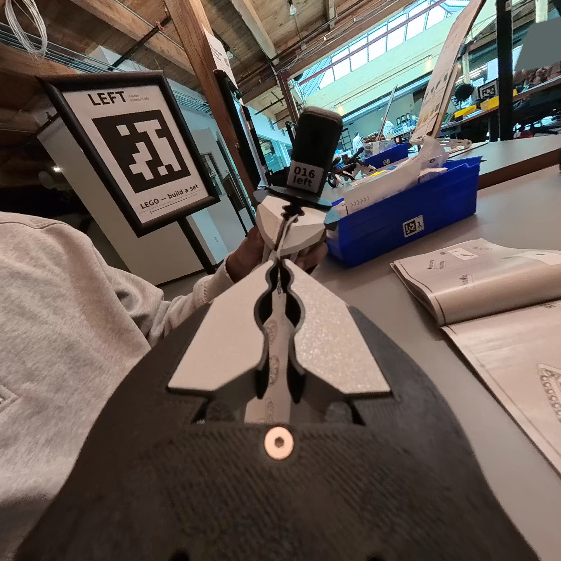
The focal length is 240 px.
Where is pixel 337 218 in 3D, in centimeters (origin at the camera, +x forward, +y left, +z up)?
(23.0, -5.6, 6.1)

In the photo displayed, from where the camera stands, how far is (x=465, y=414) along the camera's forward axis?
172 mm

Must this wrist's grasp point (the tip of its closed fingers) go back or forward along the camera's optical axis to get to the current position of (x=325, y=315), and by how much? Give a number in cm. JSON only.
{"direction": "back", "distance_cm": 6.3}

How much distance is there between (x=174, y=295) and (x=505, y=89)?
12.959 feet

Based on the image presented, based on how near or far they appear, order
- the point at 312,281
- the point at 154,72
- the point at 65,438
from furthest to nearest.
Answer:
the point at 154,72
the point at 65,438
the point at 312,281

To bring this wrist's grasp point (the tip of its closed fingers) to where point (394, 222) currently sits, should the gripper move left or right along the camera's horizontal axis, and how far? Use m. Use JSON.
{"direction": "right", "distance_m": 0.211}

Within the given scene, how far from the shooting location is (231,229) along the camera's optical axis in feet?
16.314

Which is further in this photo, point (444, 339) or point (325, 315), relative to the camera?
point (444, 339)

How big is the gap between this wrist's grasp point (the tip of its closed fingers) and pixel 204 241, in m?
4.396

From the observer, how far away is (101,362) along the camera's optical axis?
0.312 m

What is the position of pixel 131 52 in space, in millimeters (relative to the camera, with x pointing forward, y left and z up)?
(3000, 1897, 2907)

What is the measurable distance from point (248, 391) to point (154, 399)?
0.082 ft

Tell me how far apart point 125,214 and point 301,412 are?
1.802ft

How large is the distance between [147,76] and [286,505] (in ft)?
2.500

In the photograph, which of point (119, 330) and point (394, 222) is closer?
point (119, 330)

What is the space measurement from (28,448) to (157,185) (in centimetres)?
52.6

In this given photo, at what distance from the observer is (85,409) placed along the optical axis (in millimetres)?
268

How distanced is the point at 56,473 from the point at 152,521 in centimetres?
28.1

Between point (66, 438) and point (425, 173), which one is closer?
point (66, 438)

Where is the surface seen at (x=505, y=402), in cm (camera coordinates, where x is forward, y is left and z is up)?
(16.7, -16.0, -8.6)

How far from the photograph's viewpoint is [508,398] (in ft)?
0.553

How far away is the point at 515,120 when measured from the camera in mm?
3132

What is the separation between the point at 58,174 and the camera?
172.76 inches

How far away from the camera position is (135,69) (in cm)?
350.7

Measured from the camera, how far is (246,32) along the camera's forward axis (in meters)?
4.164

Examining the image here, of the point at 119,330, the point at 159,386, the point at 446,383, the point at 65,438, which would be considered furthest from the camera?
the point at 119,330

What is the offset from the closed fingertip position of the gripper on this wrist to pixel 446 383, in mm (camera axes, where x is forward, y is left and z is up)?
(45, -140, -101)
